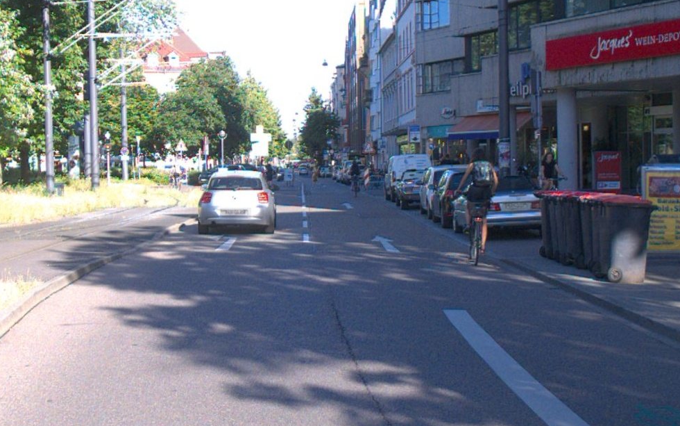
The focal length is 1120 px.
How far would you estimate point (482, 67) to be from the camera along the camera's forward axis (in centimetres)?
4755

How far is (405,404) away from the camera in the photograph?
752 centimetres

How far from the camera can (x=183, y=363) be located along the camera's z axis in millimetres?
8802

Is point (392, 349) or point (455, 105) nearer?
point (392, 349)

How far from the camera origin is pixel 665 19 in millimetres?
31717

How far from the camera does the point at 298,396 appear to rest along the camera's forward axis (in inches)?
302

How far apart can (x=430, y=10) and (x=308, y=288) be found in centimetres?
6086

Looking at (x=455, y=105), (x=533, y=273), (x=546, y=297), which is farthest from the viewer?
(x=455, y=105)

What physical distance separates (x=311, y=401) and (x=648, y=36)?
88.9ft

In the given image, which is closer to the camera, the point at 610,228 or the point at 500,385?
the point at 500,385

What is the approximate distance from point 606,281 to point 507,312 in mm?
2873

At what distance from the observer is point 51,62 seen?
4358 centimetres

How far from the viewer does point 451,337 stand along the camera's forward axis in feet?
34.0

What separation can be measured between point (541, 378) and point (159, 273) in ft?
29.0

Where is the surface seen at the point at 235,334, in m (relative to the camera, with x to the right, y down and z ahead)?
(-0.97, 1.08, 10.46)

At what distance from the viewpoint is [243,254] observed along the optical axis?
19.7 m

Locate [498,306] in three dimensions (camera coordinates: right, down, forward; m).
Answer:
(1.73, 0.97, 12.64)

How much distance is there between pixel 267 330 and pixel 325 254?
8.83 metres

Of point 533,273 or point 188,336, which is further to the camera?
point 533,273

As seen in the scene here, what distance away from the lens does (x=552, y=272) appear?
15.9 meters

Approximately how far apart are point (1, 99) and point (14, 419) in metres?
25.6

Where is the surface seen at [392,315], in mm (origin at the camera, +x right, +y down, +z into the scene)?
(539, 1020, 11853)

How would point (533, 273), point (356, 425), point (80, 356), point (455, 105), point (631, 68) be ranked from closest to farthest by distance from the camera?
1. point (356, 425)
2. point (80, 356)
3. point (533, 273)
4. point (631, 68)
5. point (455, 105)
